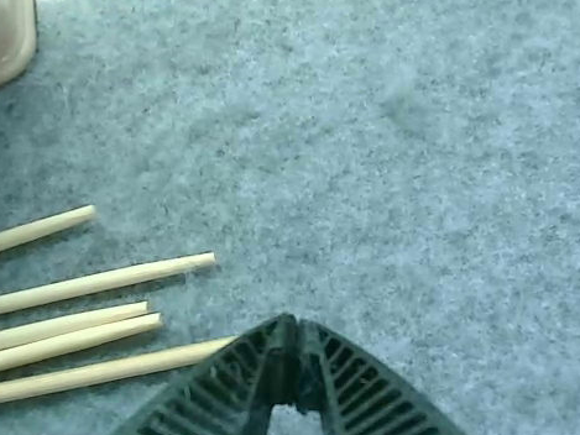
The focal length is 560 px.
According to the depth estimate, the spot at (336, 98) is 8 in from the camera.
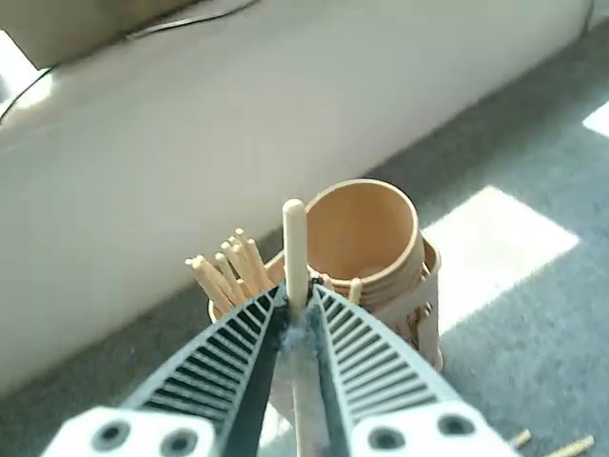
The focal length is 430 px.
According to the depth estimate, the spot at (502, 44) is 21 in from the camera.
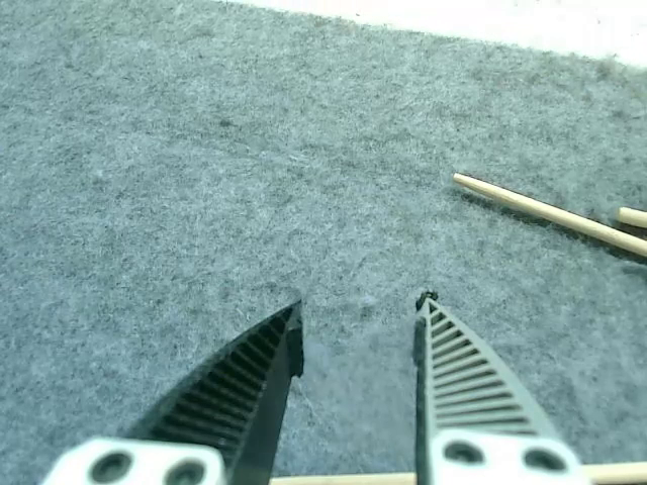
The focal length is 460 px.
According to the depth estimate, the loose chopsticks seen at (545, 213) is 7 in from the camera.
